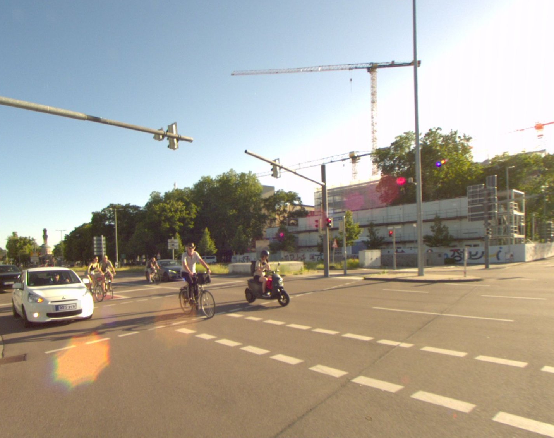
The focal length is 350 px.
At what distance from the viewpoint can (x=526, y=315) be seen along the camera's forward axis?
898cm

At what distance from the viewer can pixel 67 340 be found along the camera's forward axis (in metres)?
6.73

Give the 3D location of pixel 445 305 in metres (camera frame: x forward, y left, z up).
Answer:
(10.46, -4.54, -2.47)

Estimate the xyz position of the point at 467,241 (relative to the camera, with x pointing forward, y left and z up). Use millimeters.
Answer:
(50744, -23949, -3404)

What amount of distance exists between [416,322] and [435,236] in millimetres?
44172

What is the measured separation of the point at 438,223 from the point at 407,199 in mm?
14126

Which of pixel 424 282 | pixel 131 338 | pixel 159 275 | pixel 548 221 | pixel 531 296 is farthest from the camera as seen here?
pixel 548 221

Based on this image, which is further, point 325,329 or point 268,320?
point 268,320

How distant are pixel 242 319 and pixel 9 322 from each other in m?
7.05

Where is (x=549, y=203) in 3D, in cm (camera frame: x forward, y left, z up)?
(6294, -4079, 170)

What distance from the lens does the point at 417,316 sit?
29.3 feet

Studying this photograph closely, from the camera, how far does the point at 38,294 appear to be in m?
7.76

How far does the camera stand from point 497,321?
8205mm

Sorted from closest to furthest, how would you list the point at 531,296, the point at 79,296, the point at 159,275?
the point at 79,296 < the point at 531,296 < the point at 159,275

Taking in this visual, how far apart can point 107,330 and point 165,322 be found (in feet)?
4.86

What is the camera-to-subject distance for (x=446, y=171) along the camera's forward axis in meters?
65.6

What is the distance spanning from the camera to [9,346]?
623 centimetres

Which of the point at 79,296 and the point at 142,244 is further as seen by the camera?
the point at 142,244

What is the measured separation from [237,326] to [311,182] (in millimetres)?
12596

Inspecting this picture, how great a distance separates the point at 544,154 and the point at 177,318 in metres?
77.9

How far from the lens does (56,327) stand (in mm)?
8010

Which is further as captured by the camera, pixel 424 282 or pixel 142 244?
pixel 142 244

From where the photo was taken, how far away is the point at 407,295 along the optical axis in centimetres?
1254
